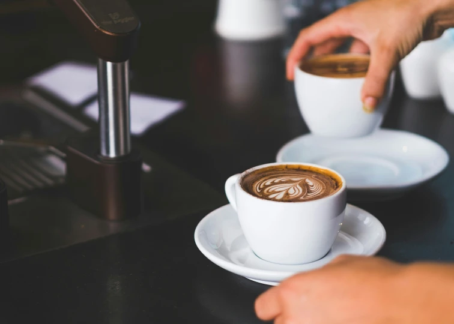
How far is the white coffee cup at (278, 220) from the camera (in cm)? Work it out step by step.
Endpoints: (225, 195), (346, 195)
Actual size ≈ 9.7 cm
Size in pixels = 346 - 225 = 121 px
Focal length ≈ 1020 px
Distance from the camera = focal length · actual size / size in pixels = 1020 · 9.7 / 121 = 81.8 cm
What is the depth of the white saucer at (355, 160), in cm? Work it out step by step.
Endpoints: (276, 161), (448, 161)
Actual size ≈ 18.1 cm
Size in pixels = 448 - 276 = 172 px
Distance from the camera = focal length · actual size / size in pixels = 1020 · 18.1 / 172 = 107.3 cm
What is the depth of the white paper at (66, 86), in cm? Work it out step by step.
Endpoints: (28, 80), (96, 92)
Actual size ≈ 9.9 cm
Size in pixels = √((96 - 28)² + (92 - 80)²) = 69 px
Distance from the camera = focal length · actual size / size in pixels = 1020 · 9.9 / 69 = 146.3 cm
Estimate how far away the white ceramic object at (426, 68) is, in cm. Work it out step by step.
Endpoints: (446, 30), (426, 98)
Actual size ≈ 8.9 cm
Size in pixels = √((446 - 426)² + (98 - 30)²) = 71 px
Distance from the camera = focal length · actual size / size in pixels = 1020 · 8.9 / 71 = 127.9 cm
